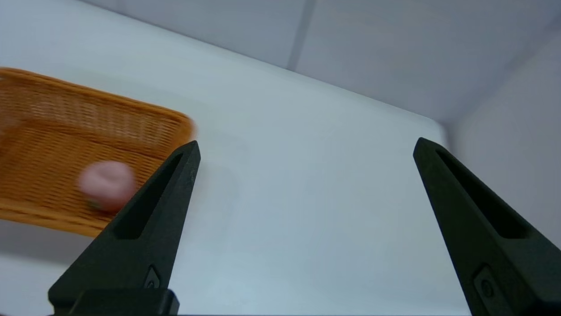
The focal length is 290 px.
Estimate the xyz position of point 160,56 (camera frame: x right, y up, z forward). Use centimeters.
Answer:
(-29.4, 25.0, 68.3)

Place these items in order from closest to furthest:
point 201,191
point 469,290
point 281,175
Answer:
1. point 469,290
2. point 201,191
3. point 281,175

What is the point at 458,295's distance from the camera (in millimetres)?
510

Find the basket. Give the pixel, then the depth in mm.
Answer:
(59, 127), 477 mm

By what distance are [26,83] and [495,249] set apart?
61.7 cm

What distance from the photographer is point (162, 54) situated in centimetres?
69.0

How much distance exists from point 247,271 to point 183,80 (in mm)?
451

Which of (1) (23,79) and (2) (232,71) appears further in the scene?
(2) (232,71)

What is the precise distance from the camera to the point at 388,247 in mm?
536

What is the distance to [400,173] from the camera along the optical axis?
2.184ft

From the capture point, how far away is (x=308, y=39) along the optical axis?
0.722m

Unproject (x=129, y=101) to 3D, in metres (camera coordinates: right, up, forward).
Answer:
(-0.250, 0.094, 0.454)

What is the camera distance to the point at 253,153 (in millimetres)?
581

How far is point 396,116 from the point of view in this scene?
80.5 centimetres

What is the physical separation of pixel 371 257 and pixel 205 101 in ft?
1.513

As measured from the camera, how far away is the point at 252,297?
41.4cm

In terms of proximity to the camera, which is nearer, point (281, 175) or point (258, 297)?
point (258, 297)

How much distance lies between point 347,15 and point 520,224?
67.7cm
